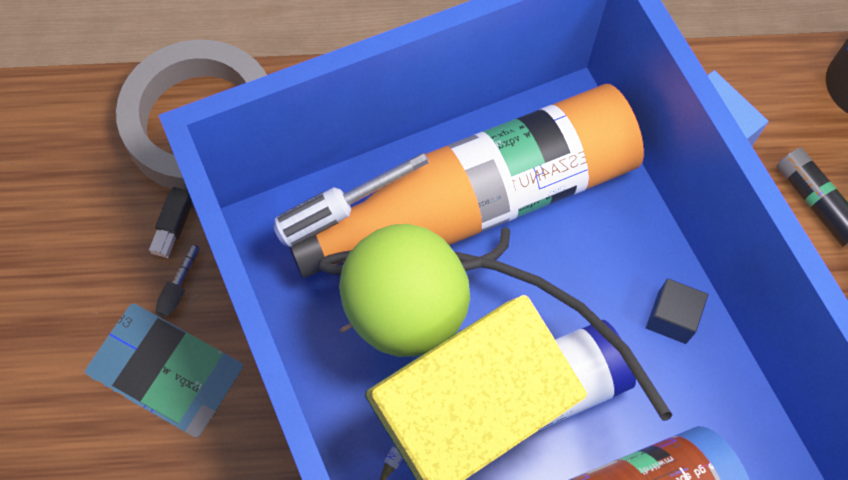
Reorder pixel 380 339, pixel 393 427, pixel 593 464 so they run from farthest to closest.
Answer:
pixel 593 464, pixel 380 339, pixel 393 427

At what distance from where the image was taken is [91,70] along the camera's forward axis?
0.745 m

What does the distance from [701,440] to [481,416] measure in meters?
0.113

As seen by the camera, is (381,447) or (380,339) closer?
(380,339)

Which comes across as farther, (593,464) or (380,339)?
(593,464)

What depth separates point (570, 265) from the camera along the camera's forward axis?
69.2cm

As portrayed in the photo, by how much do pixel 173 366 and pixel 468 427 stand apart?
0.221m

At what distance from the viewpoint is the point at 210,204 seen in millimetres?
577

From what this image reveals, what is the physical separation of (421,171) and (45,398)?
27.4 cm

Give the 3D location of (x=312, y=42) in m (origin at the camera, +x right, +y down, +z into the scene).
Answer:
(-0.189, -0.335, 1.786)

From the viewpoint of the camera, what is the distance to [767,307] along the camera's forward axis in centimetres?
62.5

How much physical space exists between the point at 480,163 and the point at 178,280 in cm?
20.8

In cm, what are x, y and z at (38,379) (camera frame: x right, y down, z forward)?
(-24.2, 8.8, 66.1)

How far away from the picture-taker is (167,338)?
671 millimetres

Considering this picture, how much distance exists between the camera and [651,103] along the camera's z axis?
669 mm

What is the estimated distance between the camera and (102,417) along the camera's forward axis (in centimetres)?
65.2

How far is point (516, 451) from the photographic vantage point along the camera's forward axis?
2.117ft
